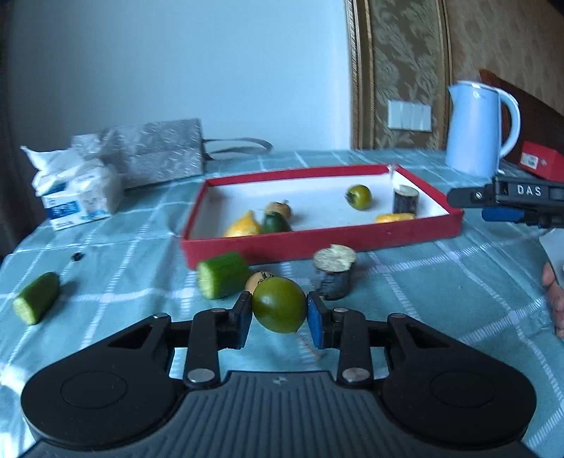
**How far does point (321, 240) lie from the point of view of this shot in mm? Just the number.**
242

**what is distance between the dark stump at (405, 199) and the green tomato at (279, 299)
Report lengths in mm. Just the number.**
239

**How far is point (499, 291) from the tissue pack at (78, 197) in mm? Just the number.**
572

